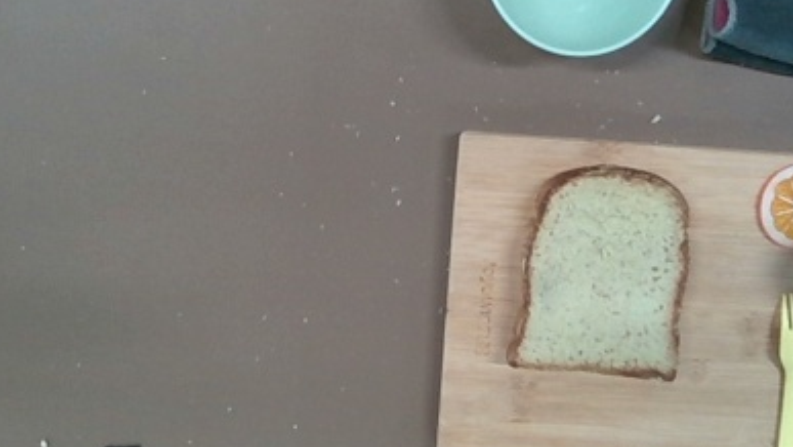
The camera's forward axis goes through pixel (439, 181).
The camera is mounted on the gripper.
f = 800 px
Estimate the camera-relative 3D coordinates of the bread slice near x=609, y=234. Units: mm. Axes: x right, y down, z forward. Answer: (112, 35, 525)
